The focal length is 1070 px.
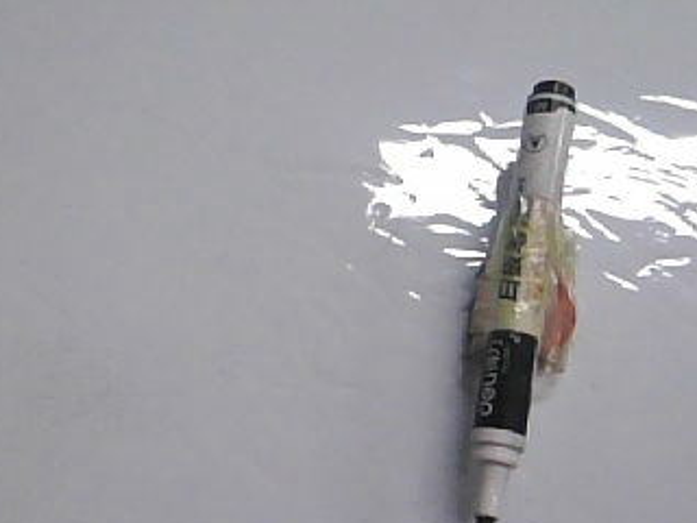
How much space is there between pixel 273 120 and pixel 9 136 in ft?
0.270

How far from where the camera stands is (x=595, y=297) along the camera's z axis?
0.328 metres

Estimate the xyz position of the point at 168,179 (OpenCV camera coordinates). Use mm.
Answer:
(-56, -25, 335)

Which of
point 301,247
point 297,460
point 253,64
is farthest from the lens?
point 253,64

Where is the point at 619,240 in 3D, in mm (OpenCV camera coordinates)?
(84, -6, 336)

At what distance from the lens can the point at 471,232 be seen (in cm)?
33.4

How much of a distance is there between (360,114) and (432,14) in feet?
0.149

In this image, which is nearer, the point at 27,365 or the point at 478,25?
the point at 27,365

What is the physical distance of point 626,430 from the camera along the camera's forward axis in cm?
31.1

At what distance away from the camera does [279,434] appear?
0.999ft

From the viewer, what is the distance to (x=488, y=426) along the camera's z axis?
0.942 feet

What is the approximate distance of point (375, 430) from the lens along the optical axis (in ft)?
1.007

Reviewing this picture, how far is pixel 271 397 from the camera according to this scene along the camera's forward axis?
0.309 metres

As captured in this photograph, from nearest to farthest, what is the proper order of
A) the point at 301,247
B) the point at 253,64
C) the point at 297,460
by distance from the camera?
the point at 297,460 < the point at 301,247 < the point at 253,64

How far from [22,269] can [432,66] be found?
0.146 metres

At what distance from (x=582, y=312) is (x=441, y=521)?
3.07 inches

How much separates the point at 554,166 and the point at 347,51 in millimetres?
84

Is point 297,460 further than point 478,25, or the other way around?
point 478,25

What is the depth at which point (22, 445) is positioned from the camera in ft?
0.981

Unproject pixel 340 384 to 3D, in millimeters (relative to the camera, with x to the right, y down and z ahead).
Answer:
(-2, 36, 312)

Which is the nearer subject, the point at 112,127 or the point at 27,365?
the point at 27,365

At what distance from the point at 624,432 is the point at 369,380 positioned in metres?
0.075

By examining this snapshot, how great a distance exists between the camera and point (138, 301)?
12.53 inches
